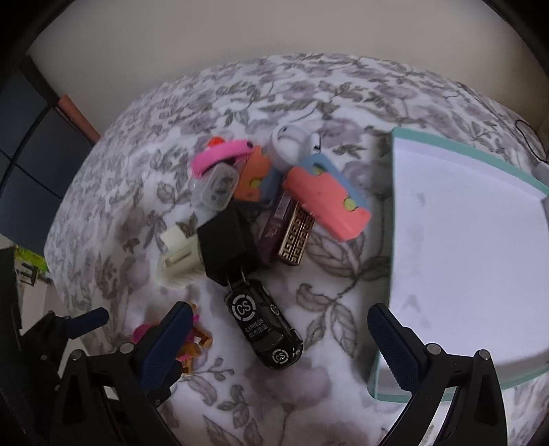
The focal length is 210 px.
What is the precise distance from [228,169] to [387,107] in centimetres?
22.5

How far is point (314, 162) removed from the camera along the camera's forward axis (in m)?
0.156

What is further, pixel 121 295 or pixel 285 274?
pixel 121 295

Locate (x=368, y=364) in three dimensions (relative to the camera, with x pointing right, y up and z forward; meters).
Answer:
(0.067, -0.092, 0.128)

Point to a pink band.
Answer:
[219,154]

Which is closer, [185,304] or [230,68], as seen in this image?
[185,304]

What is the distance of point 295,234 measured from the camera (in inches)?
6.36

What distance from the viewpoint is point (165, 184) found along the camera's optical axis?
0.820 feet

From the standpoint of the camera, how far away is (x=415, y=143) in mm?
166

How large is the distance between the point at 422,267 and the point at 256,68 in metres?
0.470

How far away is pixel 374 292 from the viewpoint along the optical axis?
147mm

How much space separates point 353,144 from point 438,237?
0.131 m

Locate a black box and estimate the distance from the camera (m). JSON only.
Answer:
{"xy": [223, 240], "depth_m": 0.156}

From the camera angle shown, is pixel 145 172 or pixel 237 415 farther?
pixel 145 172

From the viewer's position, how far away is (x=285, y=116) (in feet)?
0.794

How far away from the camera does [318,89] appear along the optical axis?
0.255m

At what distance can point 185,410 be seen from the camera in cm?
13.8

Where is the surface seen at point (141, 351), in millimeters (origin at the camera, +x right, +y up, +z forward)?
(-53, -42, 61)

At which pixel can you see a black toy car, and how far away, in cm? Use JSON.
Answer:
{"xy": [264, 325], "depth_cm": 13.2}

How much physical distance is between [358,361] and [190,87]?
60.1 centimetres
